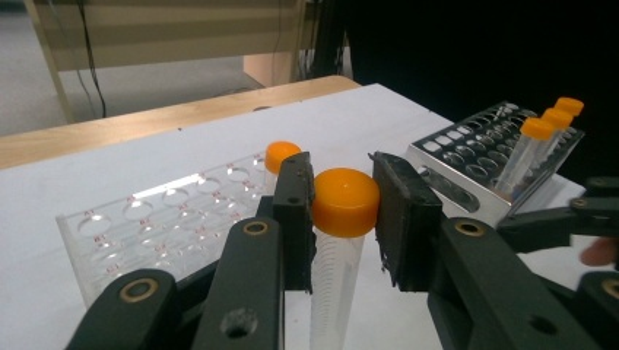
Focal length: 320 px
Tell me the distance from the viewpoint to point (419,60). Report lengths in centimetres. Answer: The depth is 120.9 cm.
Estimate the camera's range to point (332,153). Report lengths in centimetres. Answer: Point (332,153) sits about 41.0 cm away.
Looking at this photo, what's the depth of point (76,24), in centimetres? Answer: That's 117.7 cm.
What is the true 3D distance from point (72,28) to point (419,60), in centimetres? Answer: I'd say 131.4 cm.
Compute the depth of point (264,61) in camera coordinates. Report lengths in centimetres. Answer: Depth: 206.6 cm.
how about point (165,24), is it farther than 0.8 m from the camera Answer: Yep
